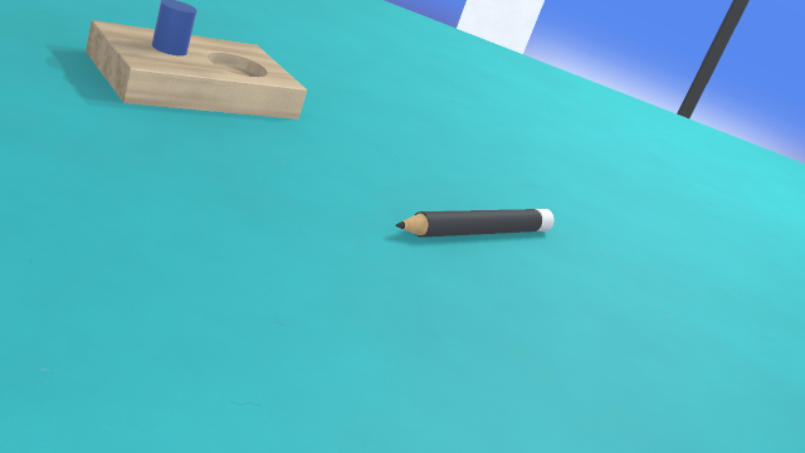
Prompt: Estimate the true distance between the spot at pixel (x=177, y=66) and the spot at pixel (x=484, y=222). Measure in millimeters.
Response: 164

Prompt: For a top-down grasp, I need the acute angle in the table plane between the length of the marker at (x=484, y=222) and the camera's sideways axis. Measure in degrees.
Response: 37

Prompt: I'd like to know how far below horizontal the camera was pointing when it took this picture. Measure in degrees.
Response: 24

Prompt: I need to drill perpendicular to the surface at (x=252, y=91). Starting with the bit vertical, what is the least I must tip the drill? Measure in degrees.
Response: 90

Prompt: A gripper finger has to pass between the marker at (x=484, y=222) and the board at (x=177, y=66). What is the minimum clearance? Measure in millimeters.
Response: 111

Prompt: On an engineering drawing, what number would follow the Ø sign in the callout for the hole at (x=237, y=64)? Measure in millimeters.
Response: 31

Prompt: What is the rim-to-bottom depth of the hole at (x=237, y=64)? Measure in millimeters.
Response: 6

